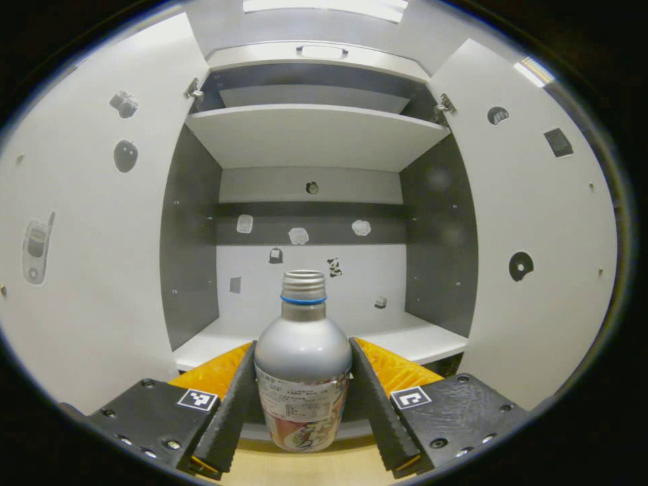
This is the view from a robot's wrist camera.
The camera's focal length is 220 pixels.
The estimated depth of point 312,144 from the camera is 41.0 cm.
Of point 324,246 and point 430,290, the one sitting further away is point 324,246.
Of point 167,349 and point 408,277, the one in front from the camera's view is point 167,349.
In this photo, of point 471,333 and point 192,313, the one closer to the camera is point 471,333.
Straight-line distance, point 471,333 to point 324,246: 38.2 cm.
